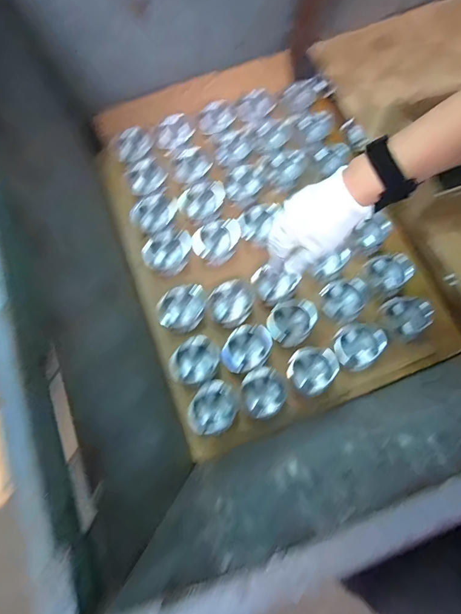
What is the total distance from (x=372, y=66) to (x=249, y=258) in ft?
1.529

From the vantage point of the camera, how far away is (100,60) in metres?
0.594

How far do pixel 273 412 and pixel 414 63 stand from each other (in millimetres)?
733

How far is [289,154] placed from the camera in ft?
2.242

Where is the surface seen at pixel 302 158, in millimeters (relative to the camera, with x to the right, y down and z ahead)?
(142, -290, 675)

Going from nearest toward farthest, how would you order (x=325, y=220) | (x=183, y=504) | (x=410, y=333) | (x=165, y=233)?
(x=325, y=220) → (x=183, y=504) → (x=410, y=333) → (x=165, y=233)

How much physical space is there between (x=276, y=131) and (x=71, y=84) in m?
0.384

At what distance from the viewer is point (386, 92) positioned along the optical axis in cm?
66.6

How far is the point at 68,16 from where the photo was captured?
0.520m

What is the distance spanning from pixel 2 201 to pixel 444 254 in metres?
0.686

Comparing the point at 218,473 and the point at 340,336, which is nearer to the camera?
the point at 340,336

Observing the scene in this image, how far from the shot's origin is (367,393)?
1.995 ft

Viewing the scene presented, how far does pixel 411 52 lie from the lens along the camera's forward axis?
69.0cm

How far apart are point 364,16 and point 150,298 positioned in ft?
2.535

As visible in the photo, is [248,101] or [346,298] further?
[248,101]

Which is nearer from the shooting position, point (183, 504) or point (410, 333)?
point (183, 504)

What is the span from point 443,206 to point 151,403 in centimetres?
57.6

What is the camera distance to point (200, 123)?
0.717 metres

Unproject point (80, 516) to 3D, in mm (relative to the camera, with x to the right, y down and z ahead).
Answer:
(-98, 137, 247)

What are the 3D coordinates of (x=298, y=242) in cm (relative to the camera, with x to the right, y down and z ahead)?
(7.9, -7.5, 40.3)

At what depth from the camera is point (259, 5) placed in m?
0.608

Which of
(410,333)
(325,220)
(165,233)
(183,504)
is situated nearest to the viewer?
(325,220)

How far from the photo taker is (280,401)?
589mm
